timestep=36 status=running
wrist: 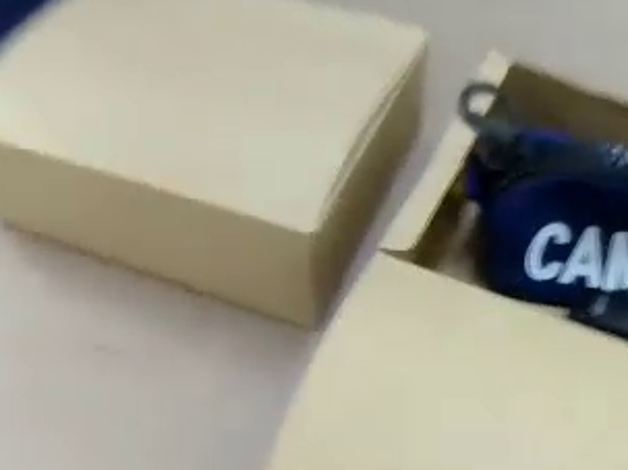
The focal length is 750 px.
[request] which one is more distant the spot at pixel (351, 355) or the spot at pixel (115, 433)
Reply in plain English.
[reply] Of the spot at pixel (351, 355) and the spot at pixel (115, 433), the one sitting further away is the spot at pixel (115, 433).
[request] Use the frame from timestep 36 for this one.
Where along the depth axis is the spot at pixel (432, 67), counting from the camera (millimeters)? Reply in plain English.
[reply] The depth of the spot at pixel (432, 67) is 579 millimeters.
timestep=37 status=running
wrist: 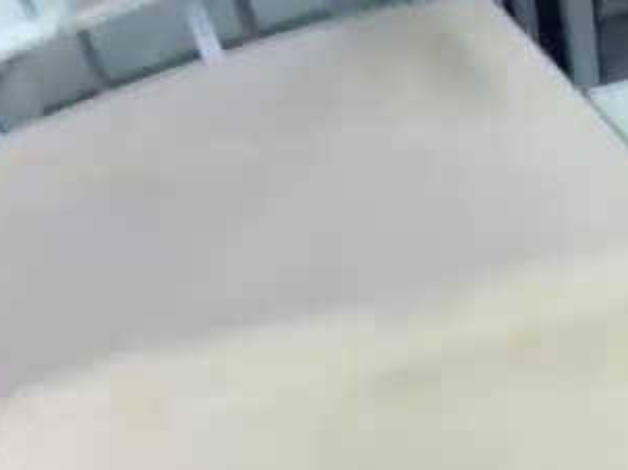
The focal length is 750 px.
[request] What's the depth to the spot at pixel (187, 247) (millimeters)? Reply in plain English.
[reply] In camera coordinates, the spot at pixel (187, 247) has a depth of 498 millimeters.
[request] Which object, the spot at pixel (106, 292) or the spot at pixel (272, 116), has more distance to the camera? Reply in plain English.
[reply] When the spot at pixel (106, 292) and the spot at pixel (272, 116) are compared by camera distance, the farther is the spot at pixel (272, 116).
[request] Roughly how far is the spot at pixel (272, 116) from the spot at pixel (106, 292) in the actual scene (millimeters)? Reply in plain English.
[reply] The spot at pixel (272, 116) and the spot at pixel (106, 292) sit about 217 millimeters from each other.
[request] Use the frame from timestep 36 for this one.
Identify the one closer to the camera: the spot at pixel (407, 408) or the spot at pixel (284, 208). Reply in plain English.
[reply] Comparing how far the spot at pixel (407, 408) and the spot at pixel (284, 208) are from the camera, the nearer is the spot at pixel (407, 408).
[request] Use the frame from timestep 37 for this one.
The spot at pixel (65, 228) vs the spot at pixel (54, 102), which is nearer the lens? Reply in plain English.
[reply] Checking the spot at pixel (65, 228) against the spot at pixel (54, 102), the one with less depth is the spot at pixel (65, 228).
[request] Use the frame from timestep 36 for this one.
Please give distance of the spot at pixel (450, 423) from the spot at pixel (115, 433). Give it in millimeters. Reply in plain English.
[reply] The spot at pixel (450, 423) and the spot at pixel (115, 433) sit about 194 millimeters from each other.
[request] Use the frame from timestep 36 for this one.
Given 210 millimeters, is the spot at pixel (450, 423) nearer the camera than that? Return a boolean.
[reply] false
